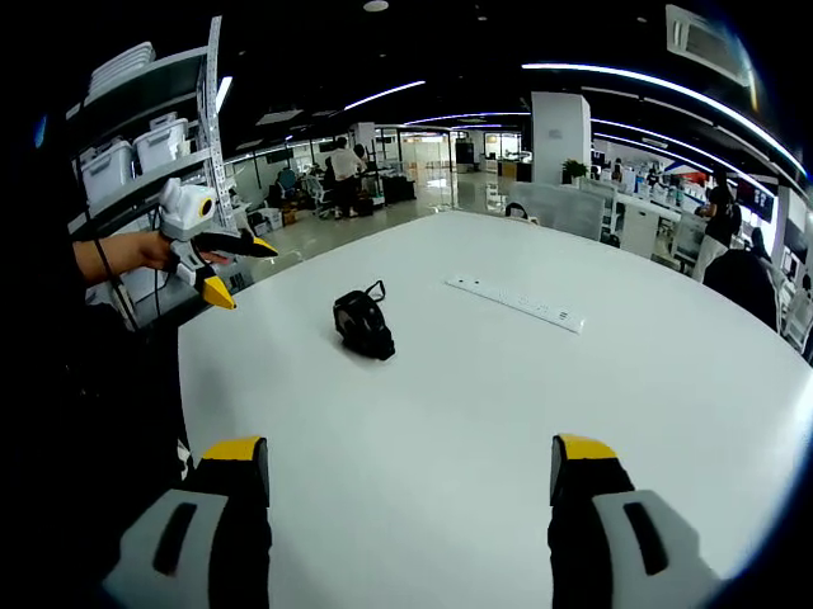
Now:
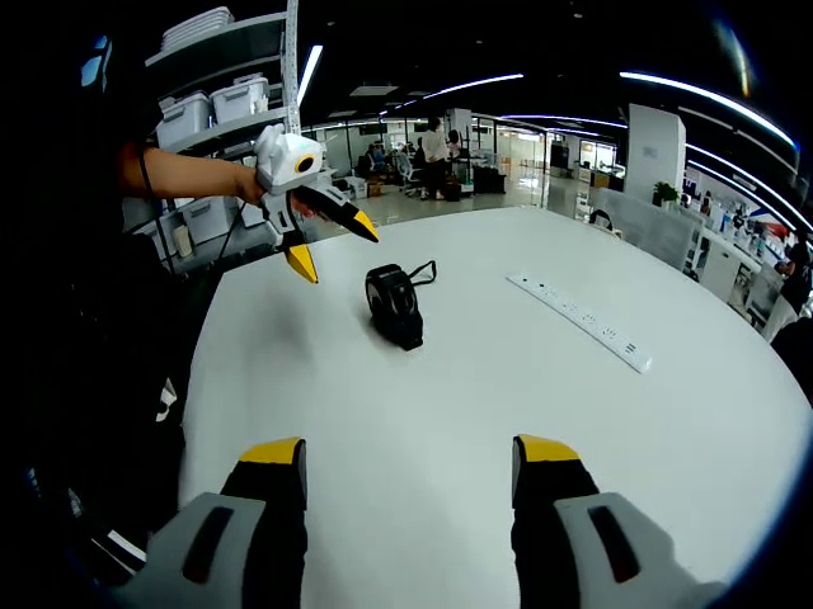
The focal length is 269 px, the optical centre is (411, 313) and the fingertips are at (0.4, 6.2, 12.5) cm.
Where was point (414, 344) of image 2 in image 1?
[388, 354]
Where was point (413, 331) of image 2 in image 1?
[385, 343]
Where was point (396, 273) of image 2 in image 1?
[362, 297]
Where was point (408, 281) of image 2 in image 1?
[373, 302]
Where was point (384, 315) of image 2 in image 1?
[358, 335]
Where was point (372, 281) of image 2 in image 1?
[342, 308]
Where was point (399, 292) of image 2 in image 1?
[370, 313]
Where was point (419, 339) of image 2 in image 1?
[392, 348]
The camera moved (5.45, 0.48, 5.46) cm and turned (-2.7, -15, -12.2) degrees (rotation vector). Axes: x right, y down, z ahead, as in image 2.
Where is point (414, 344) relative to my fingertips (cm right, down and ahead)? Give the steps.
Match in image 1: (388, 354)
Lens distortion: small
Corrected for the turn = (388, 354) rotated by (2.7, 15, 12.2) degrees = (451, 343)
Parallax in x = 451 - 414 = 37 px
Pixels from centre = 451 - 411 = 40 px
Depth = (focal length * move right - pixels from centre * move ahead) / parallax = (269 * 5.45 - 40 * 5.46) / 37 = (1466.05 - 218.4) / 37 = 1247.65 / 37 = 33.7 cm
Right of the camera = (x - centre x) * depth / focal length = (414 - 411) * 33.7 / 269 = 0.4 cm
Down from the camera = (y - centre y) * depth / focal length = (344 - 313) * 33.7 / 269 = 3.9 cm
Offset = (right, down, depth) - fingertips = (0.4, 3.9, 33.7) - (0.4, 6.2, 12.5) = (0.0, -2.3, 21.2) cm
Would the fingertips close on that exact spot? no
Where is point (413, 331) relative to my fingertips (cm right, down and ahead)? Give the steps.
Match in image 1: (385, 343)
Lens distortion: small
Corrected for the turn = (385, 343) rotated by (2.7, 15, 12.2) degrees = (451, 332)
Parallax in x = 451 - 413 = 38 px
Pixels from centre = 451 - 411 = 40 px
Depth = (focal length * move right - pixels from centre * move ahead) / parallax = (269 * 5.45 - 40 * 5.46) / 38 = (1466.05 - 218.4) / 38 = 1247.65 / 38 = 32.8 cm
Right of the camera = (x - centre x) * depth / focal length = (413 - 411) * 32.8 / 269 = 0.2 cm
Down from the camera = (y - centre y) * depth / focal length = (331 - 313) * 32.8 / 269 = 2.2 cm
Offset = (right, down, depth) - fingertips = (0.2, 2.2, 32.8) - (0.4, 6.2, 12.5) = (-0.2, -4.0, 20.3) cm
Would the fingertips close on that exact spot? no
